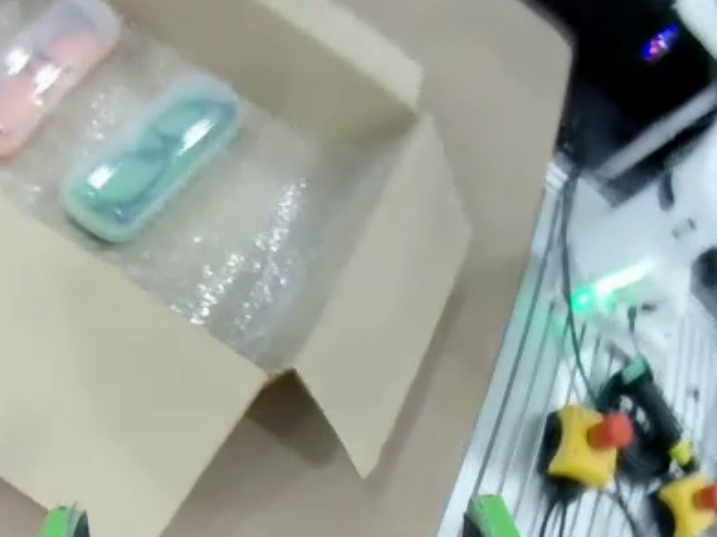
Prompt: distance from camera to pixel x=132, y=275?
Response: Maybe 42.4cm.

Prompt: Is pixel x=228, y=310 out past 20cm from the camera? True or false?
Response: True.

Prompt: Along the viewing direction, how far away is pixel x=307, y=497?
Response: The depth is 43.0cm.

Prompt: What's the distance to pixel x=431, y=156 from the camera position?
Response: Approximately 49.1cm.

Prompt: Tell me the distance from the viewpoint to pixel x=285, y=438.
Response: About 44.0cm.

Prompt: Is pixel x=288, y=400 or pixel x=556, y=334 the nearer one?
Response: Pixel x=288, y=400, I think.

